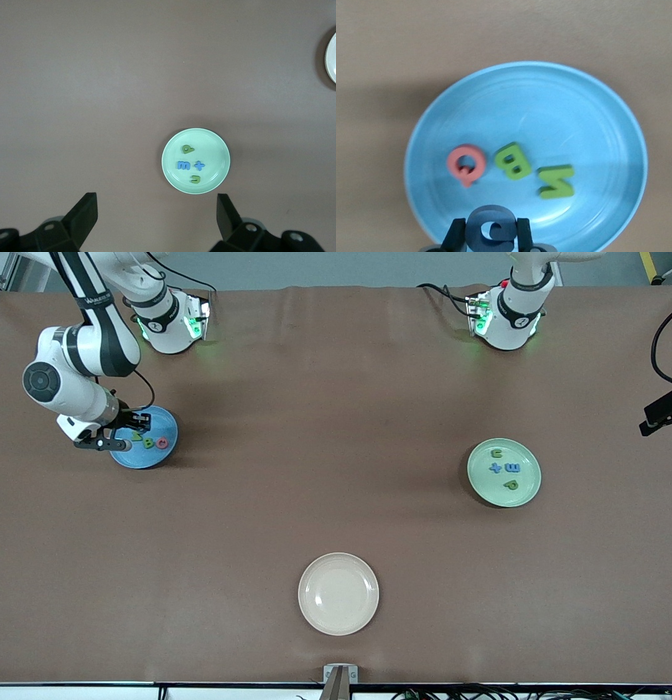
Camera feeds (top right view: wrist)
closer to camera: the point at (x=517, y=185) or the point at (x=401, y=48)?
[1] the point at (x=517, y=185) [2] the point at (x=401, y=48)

[2] the point at (x=401, y=48)

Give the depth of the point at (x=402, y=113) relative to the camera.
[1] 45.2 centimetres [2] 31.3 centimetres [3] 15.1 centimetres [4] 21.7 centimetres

[4] 21.7 centimetres

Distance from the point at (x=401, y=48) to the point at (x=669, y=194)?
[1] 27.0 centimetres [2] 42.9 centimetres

[1] 27.0 centimetres

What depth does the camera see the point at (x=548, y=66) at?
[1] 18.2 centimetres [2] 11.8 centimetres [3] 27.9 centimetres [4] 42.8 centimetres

[1] 18.2 centimetres

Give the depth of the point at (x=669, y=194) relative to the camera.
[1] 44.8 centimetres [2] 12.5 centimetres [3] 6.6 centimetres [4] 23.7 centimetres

[4] 23.7 centimetres

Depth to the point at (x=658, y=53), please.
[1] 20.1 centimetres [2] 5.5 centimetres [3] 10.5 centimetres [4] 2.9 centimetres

[1] 20.1 centimetres

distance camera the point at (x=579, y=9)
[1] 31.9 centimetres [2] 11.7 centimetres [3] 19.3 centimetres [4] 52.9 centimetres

[3] 19.3 centimetres

